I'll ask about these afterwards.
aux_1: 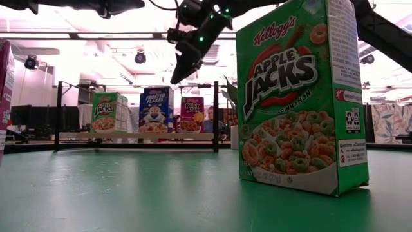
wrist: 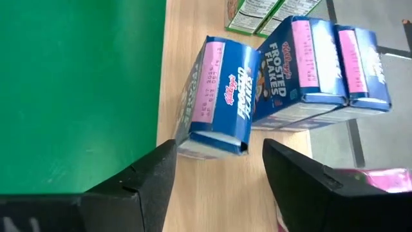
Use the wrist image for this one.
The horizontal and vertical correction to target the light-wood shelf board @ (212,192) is 1 mm to the left and 106 mm down.
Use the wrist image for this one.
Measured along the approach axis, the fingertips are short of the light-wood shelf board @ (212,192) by 91 mm.
